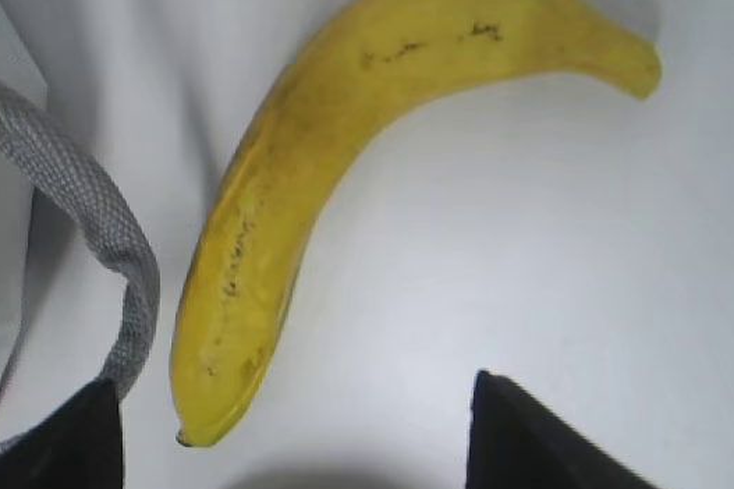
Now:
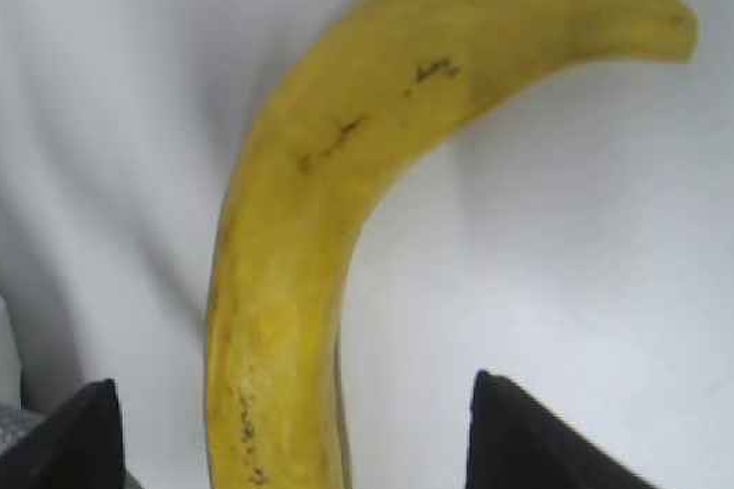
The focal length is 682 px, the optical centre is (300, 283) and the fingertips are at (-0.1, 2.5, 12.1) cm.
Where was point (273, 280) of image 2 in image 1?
[305, 141]
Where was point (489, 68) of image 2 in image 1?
[522, 47]
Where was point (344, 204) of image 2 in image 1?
[382, 104]
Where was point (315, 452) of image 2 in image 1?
[279, 286]
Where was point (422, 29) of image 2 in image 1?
out of view
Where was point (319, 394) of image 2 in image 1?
[300, 244]
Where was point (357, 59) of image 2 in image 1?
out of view
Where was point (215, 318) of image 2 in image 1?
[249, 152]
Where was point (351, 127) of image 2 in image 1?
[412, 47]
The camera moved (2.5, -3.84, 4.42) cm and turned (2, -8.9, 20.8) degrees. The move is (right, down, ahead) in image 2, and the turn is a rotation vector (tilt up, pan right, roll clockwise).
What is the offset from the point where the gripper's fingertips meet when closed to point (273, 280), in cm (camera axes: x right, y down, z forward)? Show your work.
Same point in image 1: (305, 141)
Lens distortion: small
Corrected for the turn = (305, 141) rotated by (-2, 8.9, -20.8) degrees = (362, 153)
Parallax in y = 153 - 280 = -127 px
Pixels from centre = 153 - 283 = -130 px
Depth = (focal length × move down - pixels from centre × move ahead) / parallax = (682 × (-3.84) - (-130) × 4.42) / (-127) = (-2618.88 - (-574.6)) / (-127) = -2044.28 / (-127) = 16.1 cm
Right of the camera = (x - centre x) × depth / focal length = (273 - 300) × 16.1 / 682 = -0.6 cm
Down from the camera = (y - centre y) × depth / focal length = (280 - 283) × 16.1 / 682 = -0.1 cm
From the fingertips = (right, down, depth) - fingertips = (-0.6, -0.1, 16.1) - (-0.1, 2.5, 12.1) = (-0.5, -2.6, 4.0) cm
Between the fingers? no
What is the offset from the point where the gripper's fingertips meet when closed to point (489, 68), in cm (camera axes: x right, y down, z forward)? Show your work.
Same point in image 1: (522, 47)
Lens distortion: small
Corrected for the turn = (522, 47) rotated by (-2, 8.9, -20.8) degrees = (539, -24)
Parallax in y = -24 - 68 = -92 px
Pixels from centre = -24 - 283 = -307 px
Depth = (focal length × move down - pixels from centre × move ahead) / parallax = (682 × (-3.84) - (-307) × 4.42) / (-92) = (-2618.88 - (-1356.94)) / (-92) = -1261.94 / (-92) = 13.7 cm
Right of the camera = (x - centre x) × depth / focal length = (489 - 300) × 13.7 / 682 = 3.8 cm
Down from the camera = (y - centre y) × depth / focal length = (68 - 283) × 13.7 / 682 = -4.3 cm
From the fingertips = (right, down, depth) - fingertips = (3.8, -4.3, 13.7) - (-0.1, 2.5, 12.1) = (3.9, -6.8, 1.6) cm
Between the fingers? no
